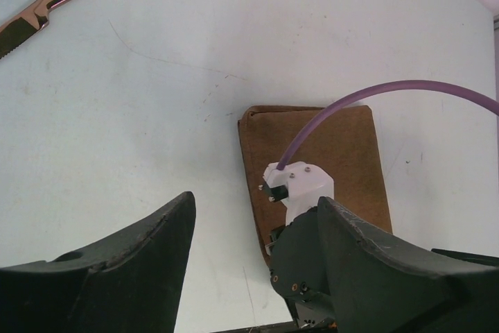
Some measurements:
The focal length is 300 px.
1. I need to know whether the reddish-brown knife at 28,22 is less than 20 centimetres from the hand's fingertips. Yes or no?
no
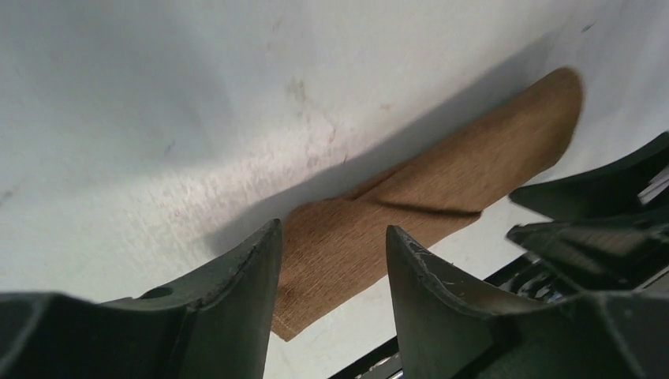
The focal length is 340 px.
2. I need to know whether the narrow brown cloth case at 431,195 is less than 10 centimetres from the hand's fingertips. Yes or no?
yes
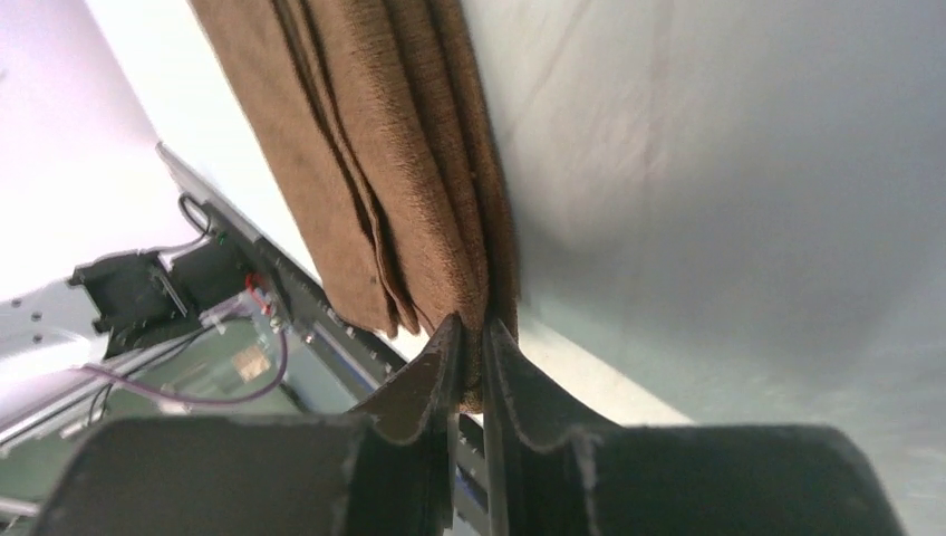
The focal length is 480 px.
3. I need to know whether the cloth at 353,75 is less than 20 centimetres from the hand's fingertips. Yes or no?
yes
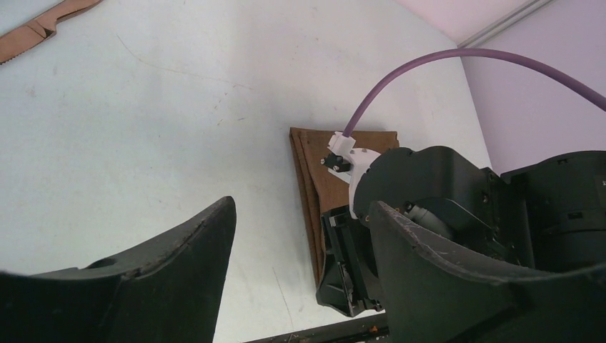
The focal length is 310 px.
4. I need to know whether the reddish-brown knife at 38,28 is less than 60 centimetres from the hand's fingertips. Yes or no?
yes
